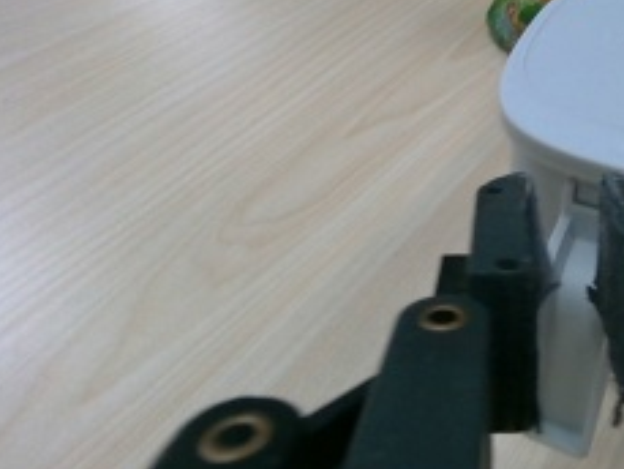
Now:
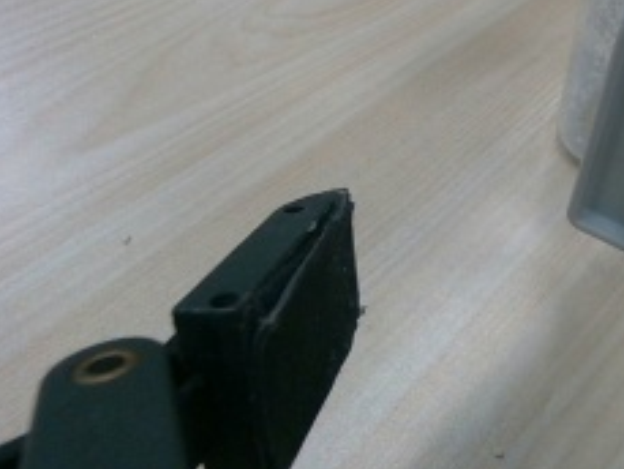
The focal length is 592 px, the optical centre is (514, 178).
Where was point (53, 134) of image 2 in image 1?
[58, 388]
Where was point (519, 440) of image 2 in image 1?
out of view
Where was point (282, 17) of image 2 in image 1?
[254, 224]
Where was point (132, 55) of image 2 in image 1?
[123, 288]
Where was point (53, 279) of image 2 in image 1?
out of view
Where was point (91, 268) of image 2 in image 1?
out of view
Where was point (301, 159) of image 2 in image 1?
[283, 377]
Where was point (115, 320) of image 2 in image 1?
out of view
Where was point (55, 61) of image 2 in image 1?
[55, 306]
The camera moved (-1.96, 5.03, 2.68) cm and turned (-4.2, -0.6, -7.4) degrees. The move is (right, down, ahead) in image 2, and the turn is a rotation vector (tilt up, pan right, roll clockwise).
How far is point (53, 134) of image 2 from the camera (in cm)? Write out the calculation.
Same point in image 1: (58, 388)
Lens distortion: too large to triangulate
Depth by eye ≈ 18.1 cm
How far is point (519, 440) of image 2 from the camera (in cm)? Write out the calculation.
Same point in image 1: out of view, so can't triangulate
Depth by eye ≈ 13.8 cm
